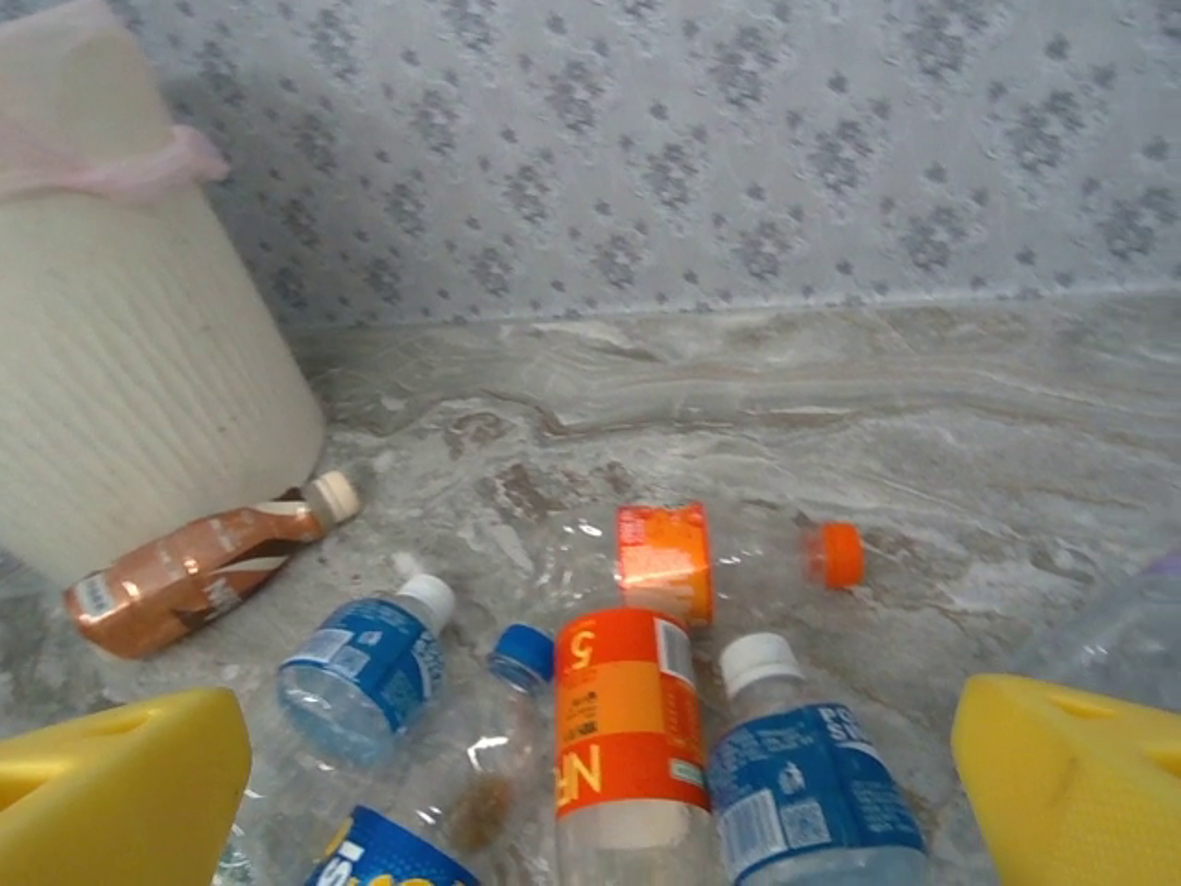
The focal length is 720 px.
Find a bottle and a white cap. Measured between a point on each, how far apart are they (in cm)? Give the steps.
Bottle: pixel (178, 582), depth ≈ 40.5 cm
White cap: pixel (757, 656), depth ≈ 28.4 cm
Gap across the image ≈ 30.0 cm
Depth gap = 40.5 − 28.4 = 12.1 cm
Distance = √(gap across the image² + depth gap²) = √(30.0² + 12.1²) = 32.3 cm
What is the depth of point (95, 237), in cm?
35.5
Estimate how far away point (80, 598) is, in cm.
39.0
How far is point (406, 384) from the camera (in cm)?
58.8
